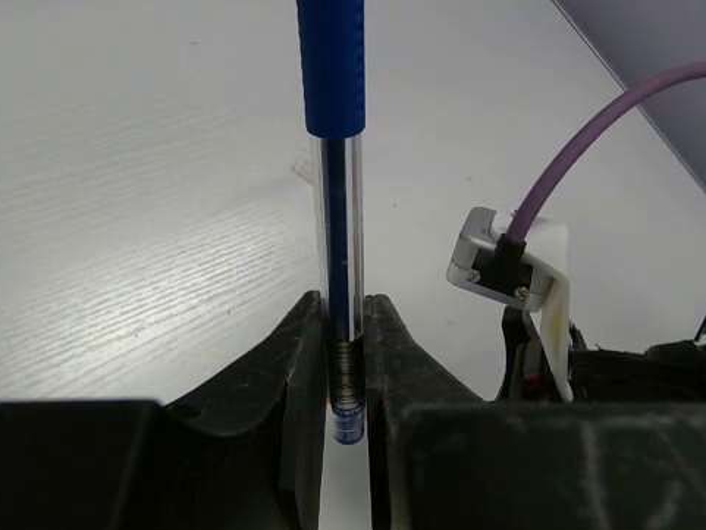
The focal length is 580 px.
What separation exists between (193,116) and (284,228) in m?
0.094

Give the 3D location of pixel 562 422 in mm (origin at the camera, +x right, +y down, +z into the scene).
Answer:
(12, 9, 34)

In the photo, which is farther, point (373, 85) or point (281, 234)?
point (373, 85)

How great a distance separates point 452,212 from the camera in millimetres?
431

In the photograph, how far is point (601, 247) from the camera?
488mm

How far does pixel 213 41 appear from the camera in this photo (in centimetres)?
40.2

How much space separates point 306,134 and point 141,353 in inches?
7.43

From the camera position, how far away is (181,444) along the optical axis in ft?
0.145

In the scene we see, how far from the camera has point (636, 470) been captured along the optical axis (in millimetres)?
32

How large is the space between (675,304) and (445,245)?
24.0 cm

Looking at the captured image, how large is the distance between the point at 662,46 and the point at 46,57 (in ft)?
2.051

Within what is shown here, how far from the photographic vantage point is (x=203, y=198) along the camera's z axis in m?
0.345

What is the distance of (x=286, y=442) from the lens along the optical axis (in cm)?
8.2

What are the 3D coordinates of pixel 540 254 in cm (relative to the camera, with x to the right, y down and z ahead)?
(7.2, -0.4, 21.8)

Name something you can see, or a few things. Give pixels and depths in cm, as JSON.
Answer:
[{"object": "pen", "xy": [332, 44], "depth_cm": 8.7}]

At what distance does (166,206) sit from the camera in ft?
1.093

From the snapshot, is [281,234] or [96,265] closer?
[96,265]

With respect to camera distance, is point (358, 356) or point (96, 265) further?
point (96, 265)
